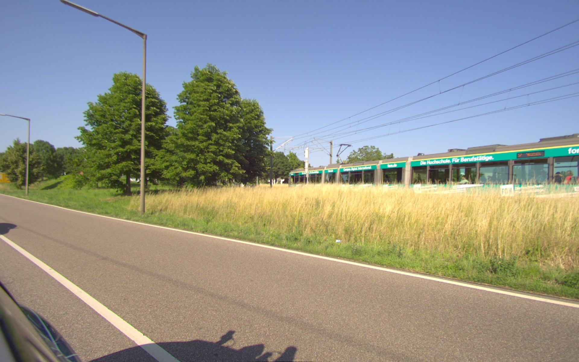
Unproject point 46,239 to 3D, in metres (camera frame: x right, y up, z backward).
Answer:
(-6.79, -1.63, -8.56)

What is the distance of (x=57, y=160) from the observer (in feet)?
247

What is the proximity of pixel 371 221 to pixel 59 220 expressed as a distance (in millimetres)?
13495

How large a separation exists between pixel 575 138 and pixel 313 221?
13.3m

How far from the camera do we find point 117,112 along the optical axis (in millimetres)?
25301

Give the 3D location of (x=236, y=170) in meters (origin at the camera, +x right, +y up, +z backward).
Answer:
(-3.94, 0.75, -24.41)

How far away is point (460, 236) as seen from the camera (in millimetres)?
6621

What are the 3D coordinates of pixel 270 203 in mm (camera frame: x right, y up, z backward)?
(-616, -961, -12700)

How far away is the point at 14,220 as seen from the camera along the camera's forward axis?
13642 mm

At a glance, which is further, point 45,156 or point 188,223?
point 45,156

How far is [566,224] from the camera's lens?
5.39 metres

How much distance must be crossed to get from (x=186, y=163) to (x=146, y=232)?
14.3m

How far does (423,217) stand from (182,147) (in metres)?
19.2

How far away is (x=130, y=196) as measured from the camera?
25.9 meters

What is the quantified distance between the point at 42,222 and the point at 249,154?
18.7m

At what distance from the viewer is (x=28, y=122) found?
34584 millimetres

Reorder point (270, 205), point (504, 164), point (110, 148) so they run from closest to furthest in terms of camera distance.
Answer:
1. point (270, 205)
2. point (504, 164)
3. point (110, 148)

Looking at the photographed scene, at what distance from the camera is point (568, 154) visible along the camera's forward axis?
13.5 m

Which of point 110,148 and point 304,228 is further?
point 110,148

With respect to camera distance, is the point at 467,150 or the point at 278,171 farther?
the point at 278,171

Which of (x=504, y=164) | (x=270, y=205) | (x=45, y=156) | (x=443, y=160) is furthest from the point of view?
(x=45, y=156)

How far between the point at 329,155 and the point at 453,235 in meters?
35.4

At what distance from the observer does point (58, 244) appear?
300 inches
